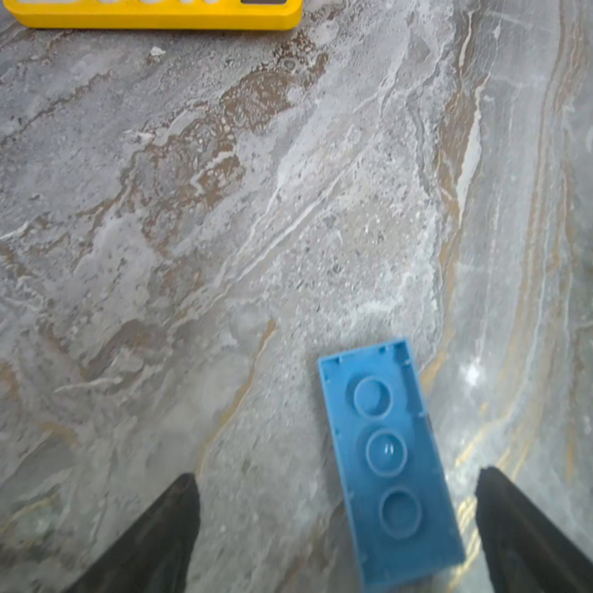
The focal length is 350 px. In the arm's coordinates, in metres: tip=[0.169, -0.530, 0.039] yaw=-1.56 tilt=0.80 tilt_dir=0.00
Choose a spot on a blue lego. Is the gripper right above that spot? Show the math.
Blue lego: pixel (401, 513)
Where the gripper would land: (333, 479)
Offset right in the image ~ 0.020 m
Offset up in the image ~ -0.008 m
Image right, in the arm's axes = (cos(yaw), sin(yaw)) = (cos(-1.56), sin(-1.56)) = (0.011, -1.000)
Image up, in the arm's axes = (-sin(yaw), cos(yaw)) = (1.000, 0.011)
Move = offset right * image right + offset up * image up = 0.020 * (0.011, -1.000) + (-0.008) * (1.000, 0.011) = (-0.008, -0.020) m
Target = tip + move = (0.169, -0.530) + (-0.008, -0.020) = (0.161, -0.550) m
Length of the move = sqrt((-0.008)**2 + (-0.020)**2) = 0.022 m
Lined up (within 0.02 m)? 0.022 >= 0.02, so no
